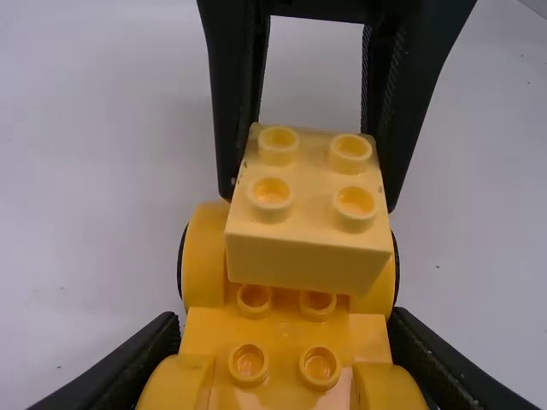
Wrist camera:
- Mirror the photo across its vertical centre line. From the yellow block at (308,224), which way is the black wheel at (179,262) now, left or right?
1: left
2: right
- 2
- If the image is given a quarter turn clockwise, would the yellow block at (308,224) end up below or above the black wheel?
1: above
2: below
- 2
